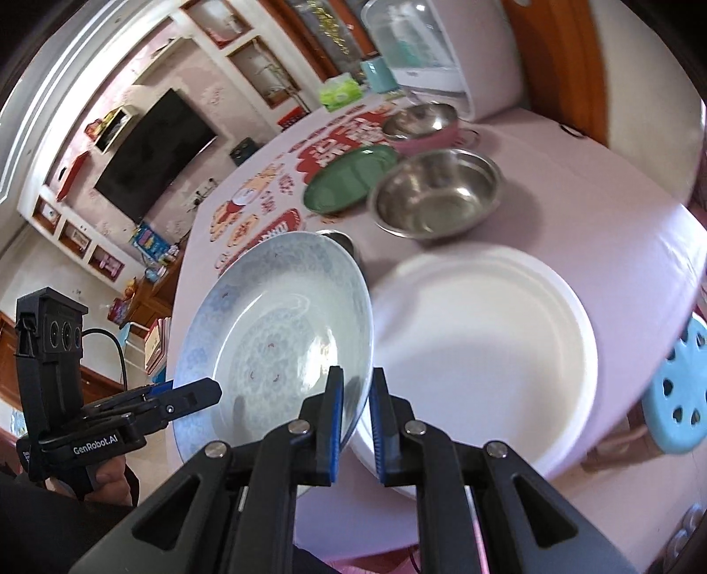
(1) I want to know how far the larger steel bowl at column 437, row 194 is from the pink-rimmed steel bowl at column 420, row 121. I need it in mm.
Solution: 154 millimeters
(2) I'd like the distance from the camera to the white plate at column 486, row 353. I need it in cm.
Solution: 20.3 centimeters
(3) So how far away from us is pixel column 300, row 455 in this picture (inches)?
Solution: 2.8 inches
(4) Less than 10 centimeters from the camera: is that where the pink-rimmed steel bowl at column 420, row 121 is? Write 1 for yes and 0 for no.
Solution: 0
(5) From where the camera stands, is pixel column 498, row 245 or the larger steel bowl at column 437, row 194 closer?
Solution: pixel column 498, row 245
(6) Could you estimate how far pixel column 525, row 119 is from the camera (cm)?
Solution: 31.3 centimeters
